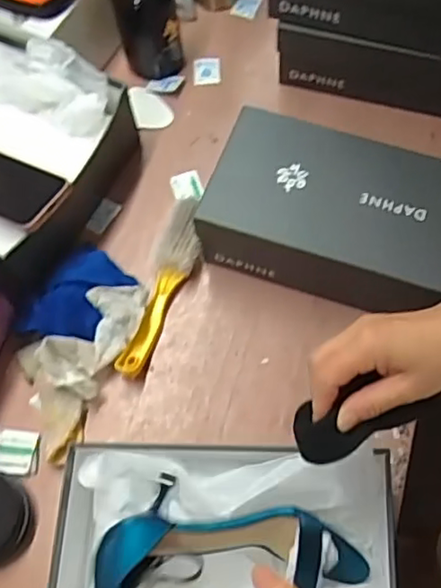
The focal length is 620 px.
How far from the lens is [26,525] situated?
2.053 feet

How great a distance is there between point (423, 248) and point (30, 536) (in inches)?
19.42

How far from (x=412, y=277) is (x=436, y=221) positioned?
0.230ft

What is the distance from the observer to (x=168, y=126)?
840 millimetres

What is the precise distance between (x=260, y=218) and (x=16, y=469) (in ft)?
1.190

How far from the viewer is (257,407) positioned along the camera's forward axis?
0.664 m

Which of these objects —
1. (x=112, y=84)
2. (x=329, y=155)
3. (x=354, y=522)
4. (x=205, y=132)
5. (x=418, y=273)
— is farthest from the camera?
(x=205, y=132)

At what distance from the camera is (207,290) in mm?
736

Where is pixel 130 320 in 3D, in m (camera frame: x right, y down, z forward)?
(-0.096, 0.031, 0.694)

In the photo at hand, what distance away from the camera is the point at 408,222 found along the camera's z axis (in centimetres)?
64.5

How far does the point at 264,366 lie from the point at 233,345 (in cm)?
4.3

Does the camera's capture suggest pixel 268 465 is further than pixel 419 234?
No

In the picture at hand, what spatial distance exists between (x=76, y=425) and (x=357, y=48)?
0.559m

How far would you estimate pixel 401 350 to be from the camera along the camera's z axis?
41.7 cm

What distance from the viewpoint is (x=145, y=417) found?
26.36 inches

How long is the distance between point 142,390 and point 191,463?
0.390ft

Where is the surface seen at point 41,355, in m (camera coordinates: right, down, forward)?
(-0.183, 0.065, 0.663)

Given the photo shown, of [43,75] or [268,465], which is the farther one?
[43,75]

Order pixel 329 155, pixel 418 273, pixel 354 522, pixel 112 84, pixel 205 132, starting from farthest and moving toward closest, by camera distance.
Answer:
pixel 205 132, pixel 112 84, pixel 329 155, pixel 418 273, pixel 354 522

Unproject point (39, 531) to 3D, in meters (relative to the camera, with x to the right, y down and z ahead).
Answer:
(-0.182, 0.242, 0.631)

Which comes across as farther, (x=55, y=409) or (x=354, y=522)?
(x=55, y=409)

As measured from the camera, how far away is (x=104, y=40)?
34.60 inches

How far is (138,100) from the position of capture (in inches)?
33.67
